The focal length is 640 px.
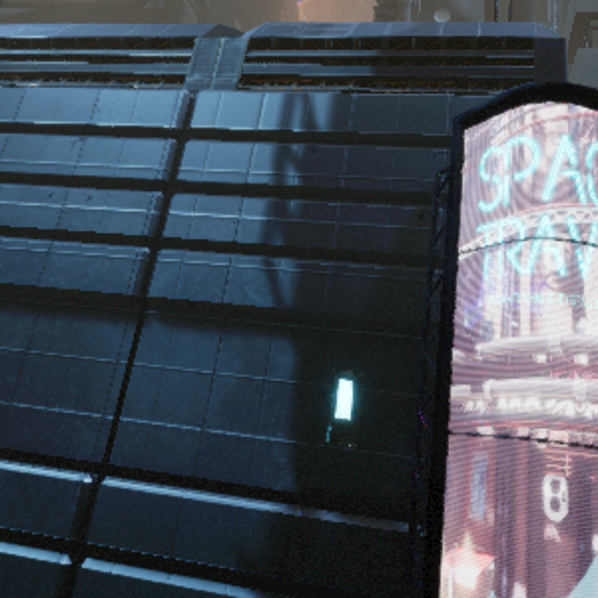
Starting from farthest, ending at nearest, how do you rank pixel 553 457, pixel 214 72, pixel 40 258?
pixel 214 72, pixel 40 258, pixel 553 457

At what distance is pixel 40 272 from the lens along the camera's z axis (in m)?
10.2

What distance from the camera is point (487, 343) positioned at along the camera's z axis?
8.58 m

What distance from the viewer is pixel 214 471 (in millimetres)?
9060

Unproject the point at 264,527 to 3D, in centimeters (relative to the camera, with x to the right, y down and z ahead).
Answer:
(-39, 269, 854)

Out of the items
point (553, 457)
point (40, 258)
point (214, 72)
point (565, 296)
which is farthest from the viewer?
point (214, 72)

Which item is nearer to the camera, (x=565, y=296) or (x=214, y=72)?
(x=565, y=296)

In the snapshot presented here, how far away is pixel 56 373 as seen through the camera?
392 inches

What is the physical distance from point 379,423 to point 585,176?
14.4ft

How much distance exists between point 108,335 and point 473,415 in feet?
17.5

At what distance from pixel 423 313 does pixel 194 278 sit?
3.37m

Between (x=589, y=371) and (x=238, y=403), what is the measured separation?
183 inches

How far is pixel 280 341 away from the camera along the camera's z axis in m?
9.26

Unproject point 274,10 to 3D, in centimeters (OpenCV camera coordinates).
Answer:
(-167, -1891, 3932)

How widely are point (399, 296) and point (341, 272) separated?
2.91ft

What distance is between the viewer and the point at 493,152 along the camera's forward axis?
8951mm

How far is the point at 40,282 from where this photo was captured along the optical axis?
10.2 meters

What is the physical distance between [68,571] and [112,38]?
343 inches

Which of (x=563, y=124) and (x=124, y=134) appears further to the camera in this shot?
(x=124, y=134)

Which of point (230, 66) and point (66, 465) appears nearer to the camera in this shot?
point (66, 465)

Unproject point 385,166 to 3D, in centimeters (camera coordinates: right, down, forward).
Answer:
(130, -201, 928)

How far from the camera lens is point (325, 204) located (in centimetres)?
937

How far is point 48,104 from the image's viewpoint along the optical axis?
36.2 feet
